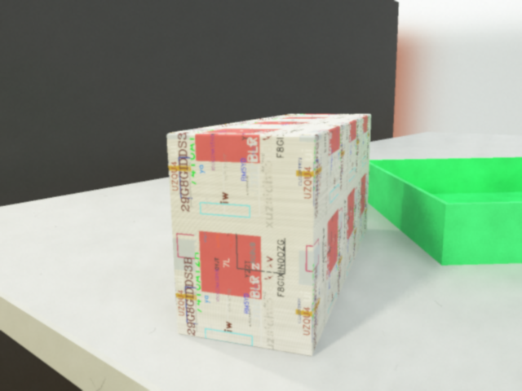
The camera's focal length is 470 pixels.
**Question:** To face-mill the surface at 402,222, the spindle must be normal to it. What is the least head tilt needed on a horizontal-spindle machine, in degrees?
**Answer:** 0

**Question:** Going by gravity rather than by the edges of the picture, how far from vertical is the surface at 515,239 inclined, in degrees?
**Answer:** 0

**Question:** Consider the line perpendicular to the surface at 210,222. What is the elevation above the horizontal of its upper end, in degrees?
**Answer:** 0

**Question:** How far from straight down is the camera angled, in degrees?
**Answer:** 78

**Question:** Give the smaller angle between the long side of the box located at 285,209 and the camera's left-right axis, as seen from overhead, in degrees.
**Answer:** 71

